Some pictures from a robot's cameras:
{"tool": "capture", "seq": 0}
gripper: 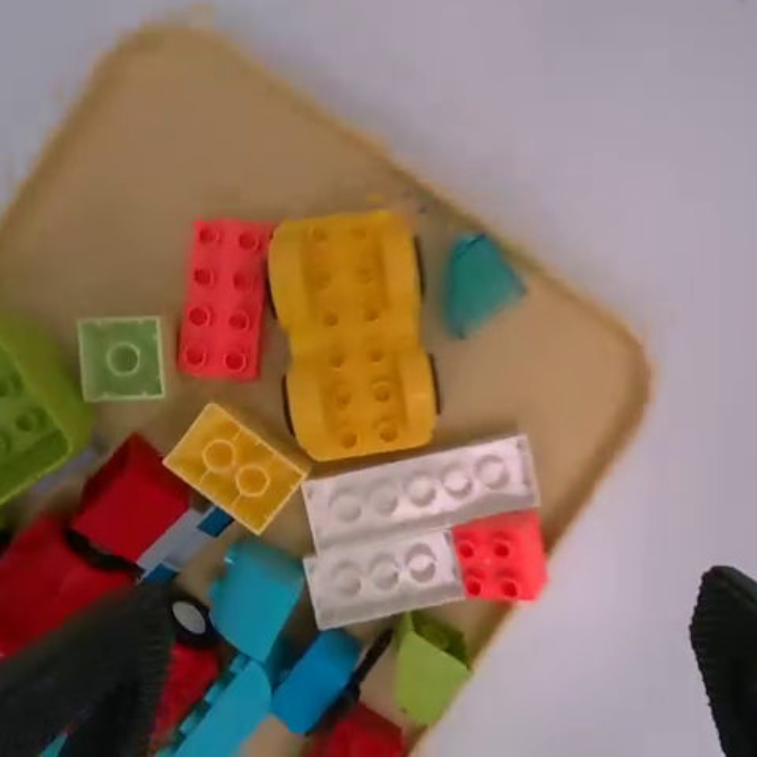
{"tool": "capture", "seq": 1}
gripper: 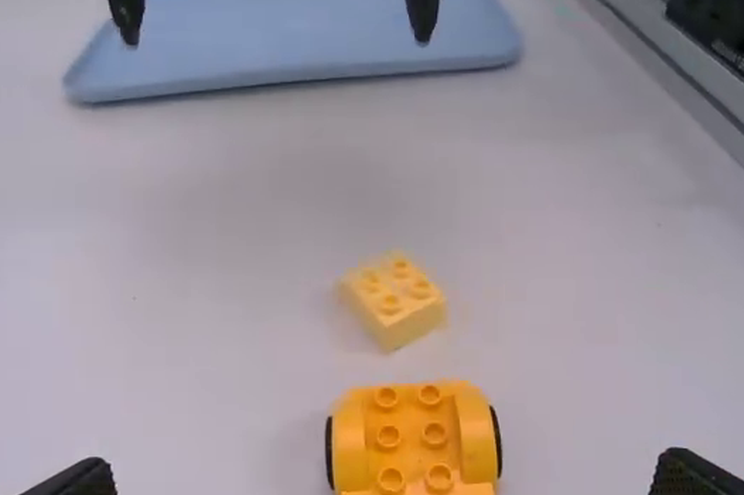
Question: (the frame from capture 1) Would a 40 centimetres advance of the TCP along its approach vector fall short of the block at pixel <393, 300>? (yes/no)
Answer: No.

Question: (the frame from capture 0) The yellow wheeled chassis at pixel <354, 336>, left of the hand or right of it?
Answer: Left.

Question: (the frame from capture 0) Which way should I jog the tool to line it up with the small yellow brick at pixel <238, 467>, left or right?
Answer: Left.

